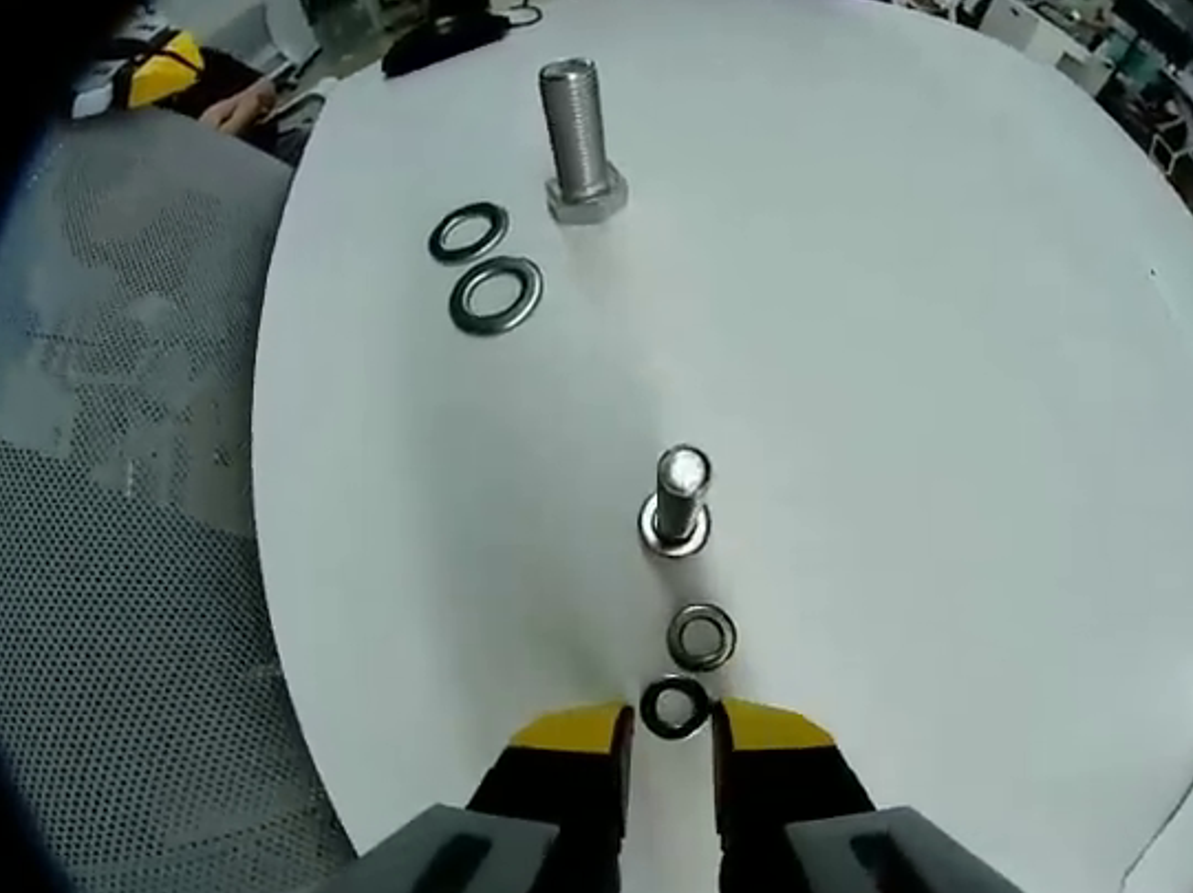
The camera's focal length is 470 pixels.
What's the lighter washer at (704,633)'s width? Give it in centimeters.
2.0 cm
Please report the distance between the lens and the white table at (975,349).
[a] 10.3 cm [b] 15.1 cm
b
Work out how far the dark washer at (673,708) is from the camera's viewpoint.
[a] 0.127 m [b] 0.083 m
a
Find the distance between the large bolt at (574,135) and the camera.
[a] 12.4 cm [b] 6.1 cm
a
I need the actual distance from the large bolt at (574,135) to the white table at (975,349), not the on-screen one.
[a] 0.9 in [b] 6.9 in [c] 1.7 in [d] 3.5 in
b
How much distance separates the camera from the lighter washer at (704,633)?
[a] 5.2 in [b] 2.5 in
a
